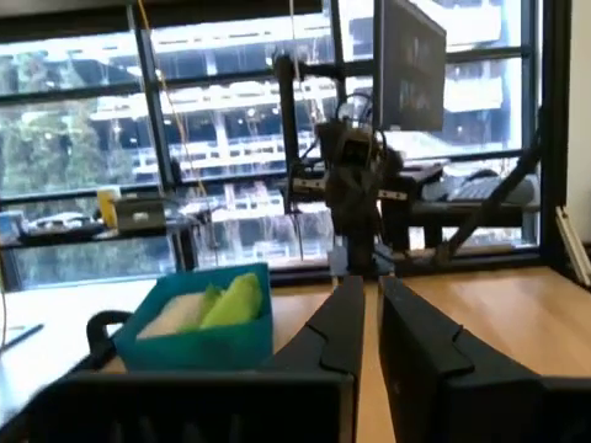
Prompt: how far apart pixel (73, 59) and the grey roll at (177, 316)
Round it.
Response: Somewhere around 3.35m.

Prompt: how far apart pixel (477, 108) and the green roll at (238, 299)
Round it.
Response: Somewhere around 3.00m.

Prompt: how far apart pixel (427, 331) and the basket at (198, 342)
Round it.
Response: Somewhere around 0.46m.

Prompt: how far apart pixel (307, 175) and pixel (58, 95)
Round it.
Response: Somewhere around 3.39m.

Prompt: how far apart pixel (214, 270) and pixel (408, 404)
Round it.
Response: Somewhere around 0.71m.

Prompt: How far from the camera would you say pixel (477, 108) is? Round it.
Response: 2.99m, roughly.

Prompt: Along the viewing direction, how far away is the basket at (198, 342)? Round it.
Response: It's 0.48m away.

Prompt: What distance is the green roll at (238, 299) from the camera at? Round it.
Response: I'd estimate 0.58m.

